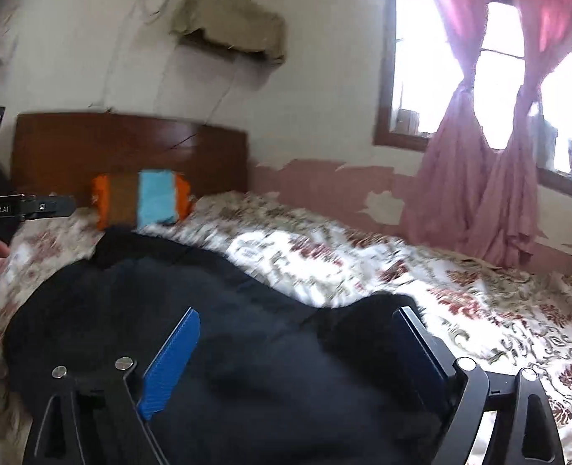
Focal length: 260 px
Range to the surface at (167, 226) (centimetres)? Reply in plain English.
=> The z-distance from the camera to the surface at (167, 226) is 102.2 cm.
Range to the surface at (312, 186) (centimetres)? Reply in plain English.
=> The surface at (312, 186) has a depth from the camera of 147.7 cm.
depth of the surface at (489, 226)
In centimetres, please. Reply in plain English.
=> The depth of the surface at (489, 226) is 84.9 cm.
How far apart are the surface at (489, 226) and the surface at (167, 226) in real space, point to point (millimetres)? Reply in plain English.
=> The distance separating the surface at (489, 226) and the surface at (167, 226) is roughly 1397 mm.
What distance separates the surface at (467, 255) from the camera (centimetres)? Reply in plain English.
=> The distance from the camera to the surface at (467, 255) is 93.4 cm.
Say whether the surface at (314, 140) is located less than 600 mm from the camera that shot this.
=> no
